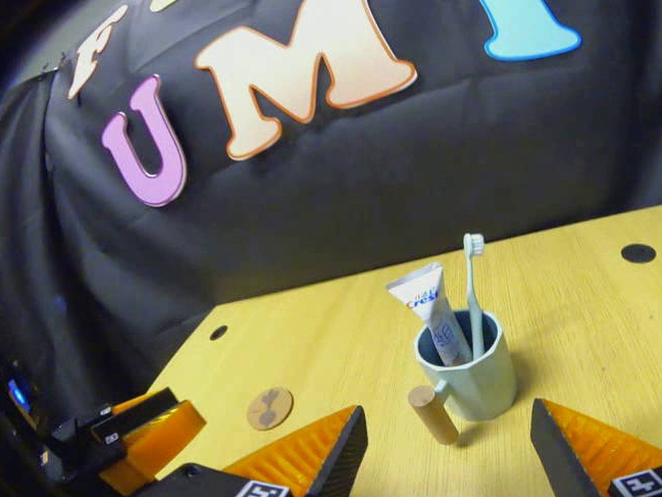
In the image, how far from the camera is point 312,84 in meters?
0.535

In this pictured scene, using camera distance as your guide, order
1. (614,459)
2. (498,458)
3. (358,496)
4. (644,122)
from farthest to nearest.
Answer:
(644,122) > (358,496) > (498,458) > (614,459)

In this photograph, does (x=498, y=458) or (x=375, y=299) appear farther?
(x=375, y=299)

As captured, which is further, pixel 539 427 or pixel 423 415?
pixel 423 415

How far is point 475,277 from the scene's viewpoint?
467 mm

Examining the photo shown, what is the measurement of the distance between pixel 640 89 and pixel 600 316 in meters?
0.496

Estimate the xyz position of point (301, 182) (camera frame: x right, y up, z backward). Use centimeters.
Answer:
(-6.3, 14.4, -62.7)

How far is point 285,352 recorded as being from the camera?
50.1 cm

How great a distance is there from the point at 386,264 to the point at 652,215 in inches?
21.41

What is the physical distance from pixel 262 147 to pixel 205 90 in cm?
21.4

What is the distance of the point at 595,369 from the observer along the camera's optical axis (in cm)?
21.4

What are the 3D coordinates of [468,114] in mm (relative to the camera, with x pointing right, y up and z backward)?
(212, 264, -478)

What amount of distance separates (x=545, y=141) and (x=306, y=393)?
58.6 centimetres

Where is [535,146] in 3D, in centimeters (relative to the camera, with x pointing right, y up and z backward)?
(33.3, 21.2, -45.9)

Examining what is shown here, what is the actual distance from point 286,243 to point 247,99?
1.136ft

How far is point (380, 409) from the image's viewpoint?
0.311 meters

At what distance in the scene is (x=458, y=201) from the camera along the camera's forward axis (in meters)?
0.553

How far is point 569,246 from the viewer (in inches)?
16.46

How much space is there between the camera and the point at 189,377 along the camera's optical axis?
0.560 meters

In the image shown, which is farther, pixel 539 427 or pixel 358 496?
pixel 358 496

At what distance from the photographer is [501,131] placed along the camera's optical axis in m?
0.470

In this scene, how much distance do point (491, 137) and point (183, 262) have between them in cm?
75.7

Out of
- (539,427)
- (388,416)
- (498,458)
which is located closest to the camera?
(539,427)
